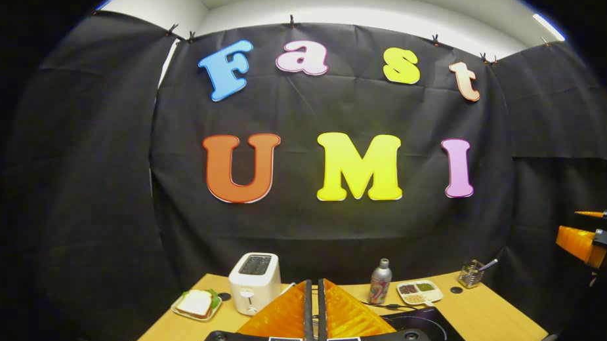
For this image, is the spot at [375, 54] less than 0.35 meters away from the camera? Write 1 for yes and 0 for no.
0
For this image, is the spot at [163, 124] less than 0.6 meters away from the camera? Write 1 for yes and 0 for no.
0
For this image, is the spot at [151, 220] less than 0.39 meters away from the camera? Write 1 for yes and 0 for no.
0
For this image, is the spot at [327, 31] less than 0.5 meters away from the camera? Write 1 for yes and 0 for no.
0
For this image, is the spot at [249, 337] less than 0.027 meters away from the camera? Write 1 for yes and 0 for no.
0
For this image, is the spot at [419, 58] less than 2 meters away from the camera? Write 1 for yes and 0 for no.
1
